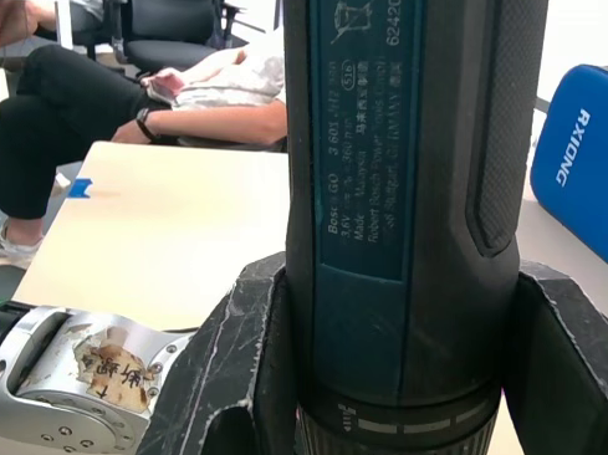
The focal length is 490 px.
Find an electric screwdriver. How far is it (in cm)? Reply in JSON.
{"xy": [415, 15], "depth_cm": 5.7}
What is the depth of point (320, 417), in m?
0.08
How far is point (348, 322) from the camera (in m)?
0.07
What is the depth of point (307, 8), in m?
0.06
